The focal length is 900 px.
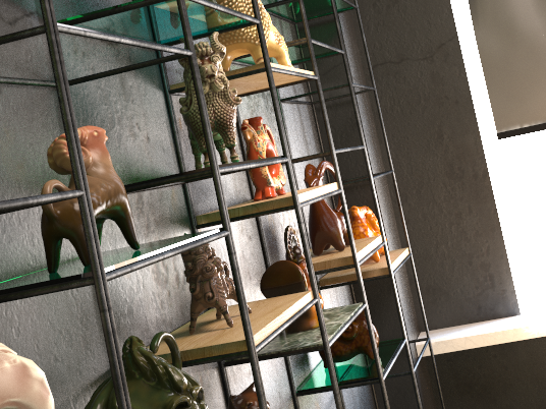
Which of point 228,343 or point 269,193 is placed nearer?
point 228,343

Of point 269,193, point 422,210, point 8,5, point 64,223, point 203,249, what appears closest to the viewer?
point 64,223

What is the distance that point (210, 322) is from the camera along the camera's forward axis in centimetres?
201

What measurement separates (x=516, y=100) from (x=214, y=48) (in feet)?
7.20

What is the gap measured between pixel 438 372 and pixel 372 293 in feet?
1.77

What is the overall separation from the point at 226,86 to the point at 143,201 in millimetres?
319

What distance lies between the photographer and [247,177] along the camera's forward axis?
8.82ft

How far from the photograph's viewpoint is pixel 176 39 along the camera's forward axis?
2.17 m

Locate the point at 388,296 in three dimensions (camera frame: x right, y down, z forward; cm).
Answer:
(47, 37, 366)

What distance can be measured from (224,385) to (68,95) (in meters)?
1.19

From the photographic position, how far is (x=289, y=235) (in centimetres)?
246

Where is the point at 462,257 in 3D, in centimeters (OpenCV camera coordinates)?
(81, 23, 385)

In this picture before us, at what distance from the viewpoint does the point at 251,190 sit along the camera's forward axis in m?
2.69

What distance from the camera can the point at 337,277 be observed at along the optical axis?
318cm

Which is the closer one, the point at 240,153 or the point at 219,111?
the point at 219,111

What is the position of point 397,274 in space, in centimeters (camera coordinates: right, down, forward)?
(51, 28, 371)

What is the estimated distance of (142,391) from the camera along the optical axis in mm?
1339

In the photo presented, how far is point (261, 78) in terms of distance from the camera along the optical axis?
7.77 ft

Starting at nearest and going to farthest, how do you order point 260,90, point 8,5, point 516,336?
point 8,5, point 260,90, point 516,336

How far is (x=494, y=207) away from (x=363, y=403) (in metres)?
0.99

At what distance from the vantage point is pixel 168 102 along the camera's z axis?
2.21 m

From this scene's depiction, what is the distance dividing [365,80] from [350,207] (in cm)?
60

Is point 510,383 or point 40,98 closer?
point 40,98
